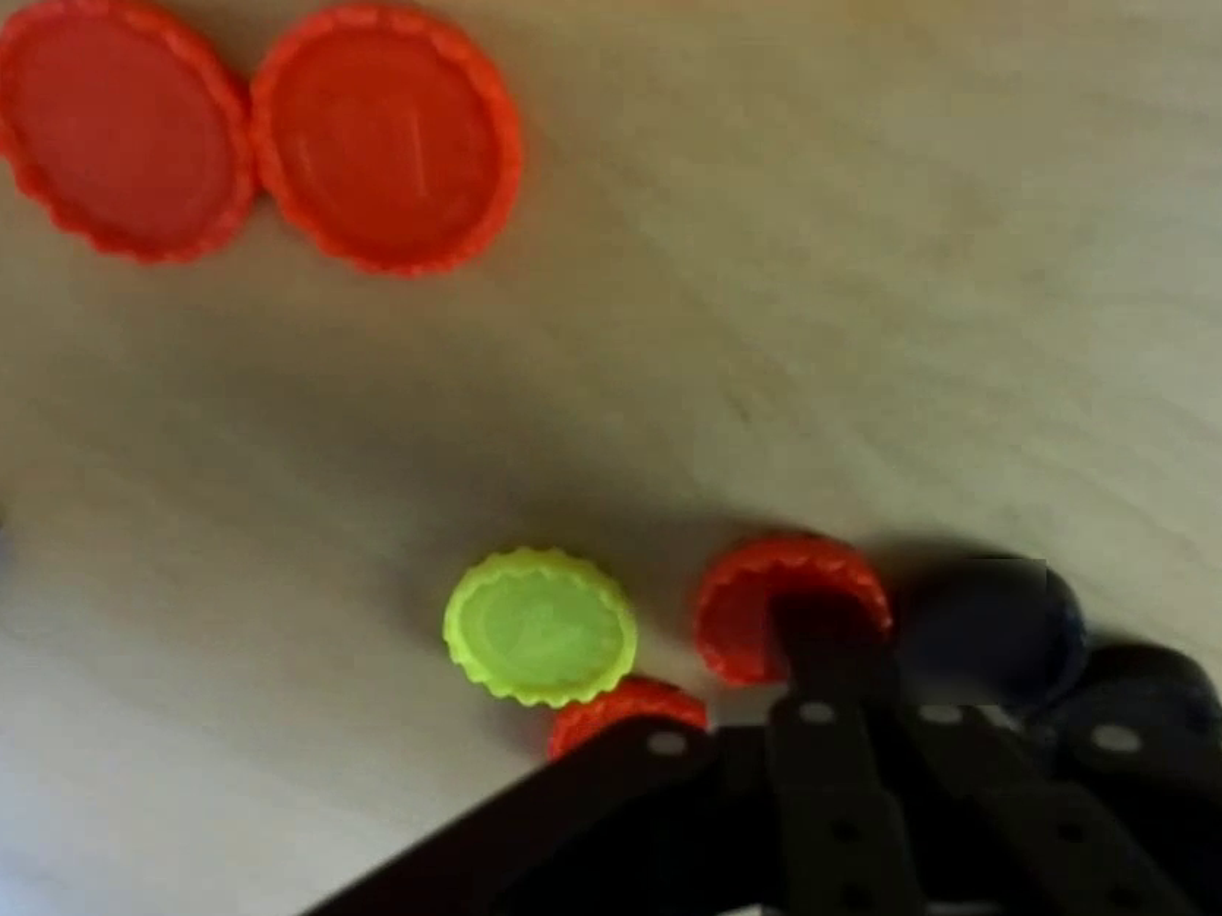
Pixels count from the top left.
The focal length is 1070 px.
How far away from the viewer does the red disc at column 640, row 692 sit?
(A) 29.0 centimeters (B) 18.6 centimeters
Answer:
B
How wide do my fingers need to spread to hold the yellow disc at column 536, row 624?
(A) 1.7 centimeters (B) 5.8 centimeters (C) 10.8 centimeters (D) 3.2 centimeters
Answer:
D
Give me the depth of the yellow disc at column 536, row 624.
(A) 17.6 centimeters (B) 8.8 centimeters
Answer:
A
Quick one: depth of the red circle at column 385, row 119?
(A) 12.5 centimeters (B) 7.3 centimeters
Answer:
A
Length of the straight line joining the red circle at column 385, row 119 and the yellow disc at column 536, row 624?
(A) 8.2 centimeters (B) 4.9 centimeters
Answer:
A
